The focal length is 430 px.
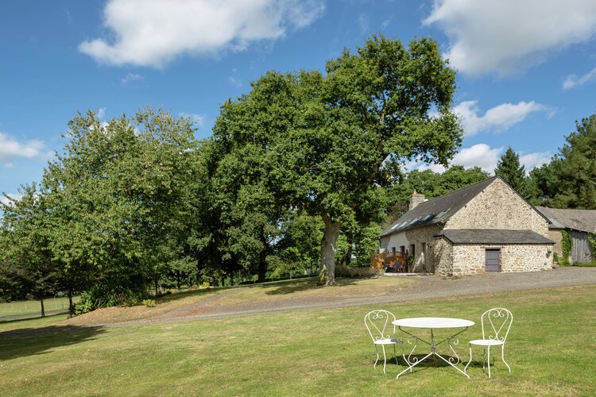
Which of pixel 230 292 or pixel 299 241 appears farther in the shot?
pixel 299 241

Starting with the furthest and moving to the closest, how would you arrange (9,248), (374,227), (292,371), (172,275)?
(374,227) > (172,275) > (9,248) > (292,371)

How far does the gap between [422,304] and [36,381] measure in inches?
544

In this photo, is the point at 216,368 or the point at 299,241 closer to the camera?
the point at 216,368

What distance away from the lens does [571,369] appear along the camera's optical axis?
725cm

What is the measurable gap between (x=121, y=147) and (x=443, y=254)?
22.9m

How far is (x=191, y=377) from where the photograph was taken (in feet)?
28.7

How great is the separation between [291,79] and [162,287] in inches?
954

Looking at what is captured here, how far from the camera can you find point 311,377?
789 centimetres

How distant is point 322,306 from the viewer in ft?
66.4

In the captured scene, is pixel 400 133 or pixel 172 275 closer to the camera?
pixel 400 133

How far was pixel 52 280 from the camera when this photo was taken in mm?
32188

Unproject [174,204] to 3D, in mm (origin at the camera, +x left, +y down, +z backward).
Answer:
(7612, 367, -26500)

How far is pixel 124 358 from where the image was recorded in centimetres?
1110

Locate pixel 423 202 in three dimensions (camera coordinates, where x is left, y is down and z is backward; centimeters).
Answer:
(-1348, 47, -4634)

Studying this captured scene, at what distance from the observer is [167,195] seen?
25.8 m

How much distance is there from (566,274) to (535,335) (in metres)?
19.5

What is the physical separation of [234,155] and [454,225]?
56.0ft

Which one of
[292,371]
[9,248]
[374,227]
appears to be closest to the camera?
[292,371]

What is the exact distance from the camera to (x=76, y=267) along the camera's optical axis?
89.7ft

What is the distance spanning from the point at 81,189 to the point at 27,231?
346 centimetres

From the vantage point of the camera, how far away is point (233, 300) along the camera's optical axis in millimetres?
25312

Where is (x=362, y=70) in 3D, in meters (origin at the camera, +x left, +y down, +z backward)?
(-4.09, -8.11, -27.19)
